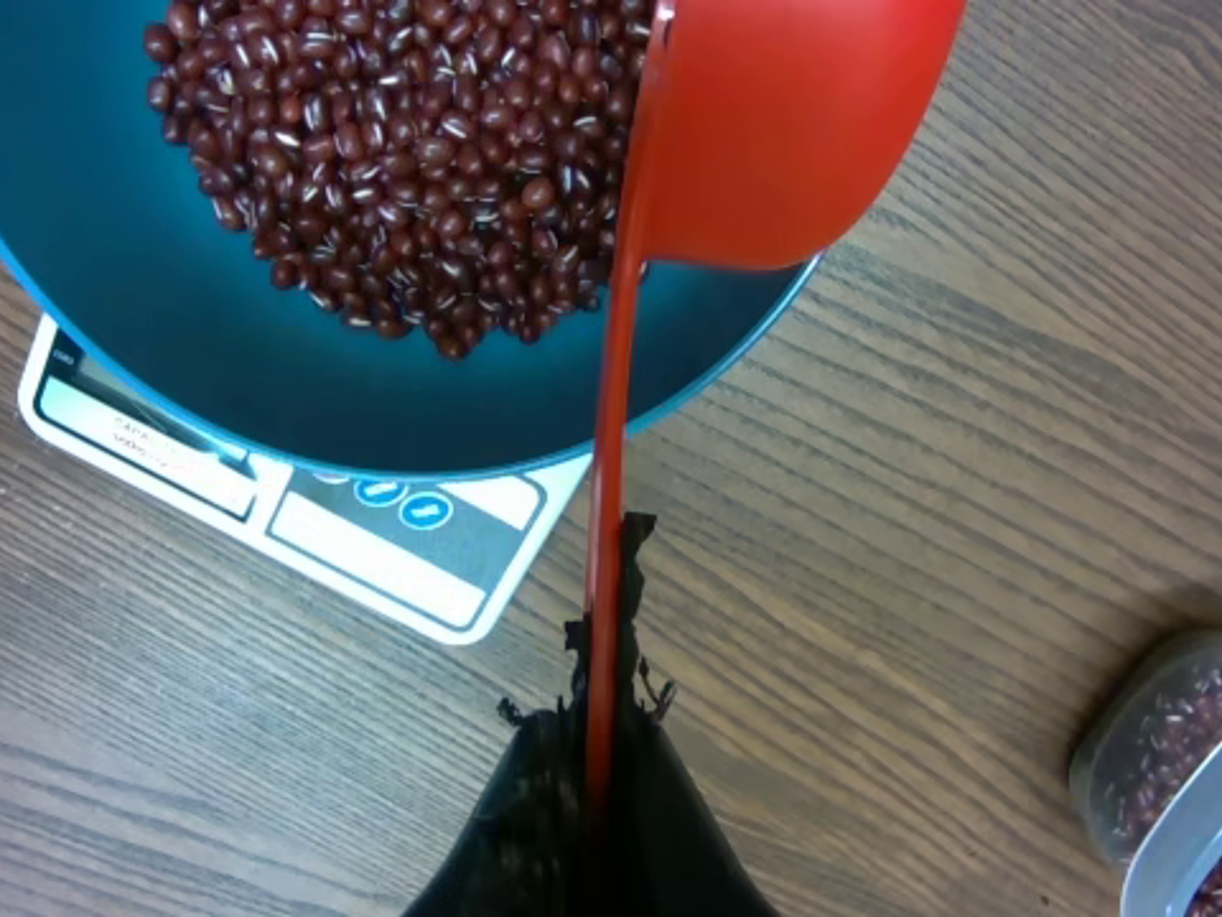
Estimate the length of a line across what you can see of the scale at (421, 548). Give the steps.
Actual span ≈ 15.2 cm
Edge pixels: (28, 423), (536, 555)
Apparent span = √((536 - 28)² + (555 - 423)²) = 525 px
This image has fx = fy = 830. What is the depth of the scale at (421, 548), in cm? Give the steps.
Distance = focal length × actual span / apparent span = 830 × 15.2 / 525 = 24.0 cm
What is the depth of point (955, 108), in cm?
23.8
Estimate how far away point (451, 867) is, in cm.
6.1
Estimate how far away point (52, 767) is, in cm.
27.6
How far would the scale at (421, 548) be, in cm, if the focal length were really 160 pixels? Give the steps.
Distance = focal length × actual span / apparent span = 160 × 15.2 / 525 = 4.6 cm
